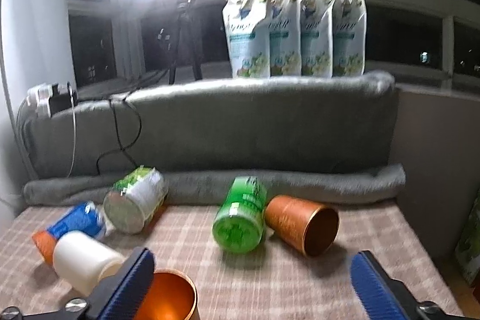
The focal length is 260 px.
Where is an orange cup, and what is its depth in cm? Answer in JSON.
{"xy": [307, 225], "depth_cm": 29.3}
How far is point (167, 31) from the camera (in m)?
1.06
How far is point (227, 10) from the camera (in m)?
0.48
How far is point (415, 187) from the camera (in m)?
0.46
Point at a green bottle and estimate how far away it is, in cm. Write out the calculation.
Location: (238, 225)
Edge pixels: (217, 212), (263, 216)
Span in pixels = sqrt((263 - 217)^2 + (216 - 212)^2) = 46 px
True span ≈ 5.9 cm
Distance from the camera = focal length * true span / span in pixels = 260 * 5.9 / 46 = 33.3 cm
